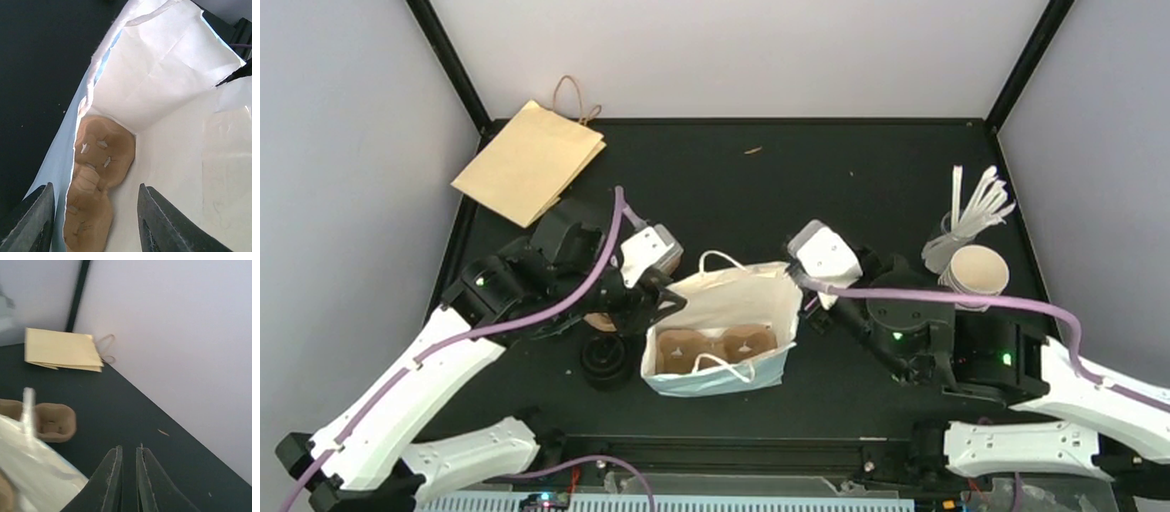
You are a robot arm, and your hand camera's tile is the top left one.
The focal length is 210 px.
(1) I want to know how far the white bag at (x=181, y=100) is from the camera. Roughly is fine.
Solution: 10 inches
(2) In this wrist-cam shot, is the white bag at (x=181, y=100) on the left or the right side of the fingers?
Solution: right
